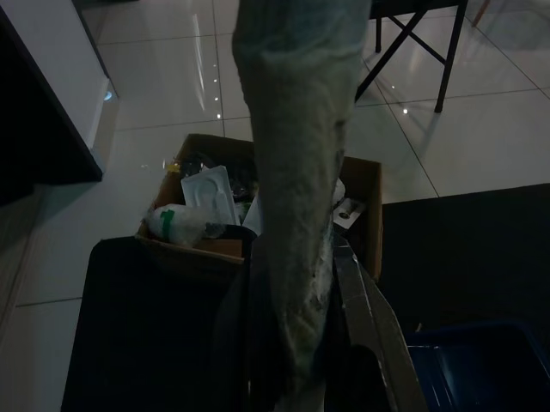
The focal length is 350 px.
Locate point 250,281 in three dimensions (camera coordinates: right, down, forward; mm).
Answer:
(-5, 16, 72)

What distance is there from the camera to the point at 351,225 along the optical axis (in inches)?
26.79

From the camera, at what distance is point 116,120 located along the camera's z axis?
39.55 inches

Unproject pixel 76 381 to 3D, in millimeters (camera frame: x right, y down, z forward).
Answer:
(-349, 313, 598)

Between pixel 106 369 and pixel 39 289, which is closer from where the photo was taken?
pixel 106 369

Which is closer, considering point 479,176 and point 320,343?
point 320,343

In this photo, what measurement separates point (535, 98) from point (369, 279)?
4.473ft

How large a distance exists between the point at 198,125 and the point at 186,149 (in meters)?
0.304

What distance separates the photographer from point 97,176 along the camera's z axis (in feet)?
2.843

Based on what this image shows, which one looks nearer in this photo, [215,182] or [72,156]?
[215,182]

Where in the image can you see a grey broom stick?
[301,215]

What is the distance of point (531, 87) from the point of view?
3.648 feet

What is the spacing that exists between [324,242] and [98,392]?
690 mm

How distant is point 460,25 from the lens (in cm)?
81.1

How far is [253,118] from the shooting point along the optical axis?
2.46 inches

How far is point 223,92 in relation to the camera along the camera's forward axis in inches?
42.63

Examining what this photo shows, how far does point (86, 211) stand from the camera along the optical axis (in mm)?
820

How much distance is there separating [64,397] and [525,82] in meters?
1.540
